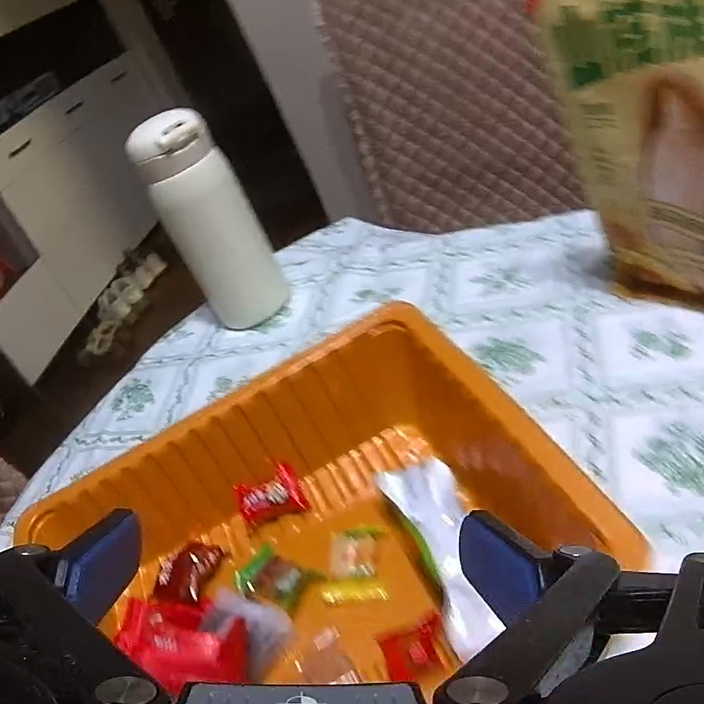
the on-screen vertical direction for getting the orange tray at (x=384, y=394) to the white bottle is up
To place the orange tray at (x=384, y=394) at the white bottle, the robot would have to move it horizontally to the left in the image.
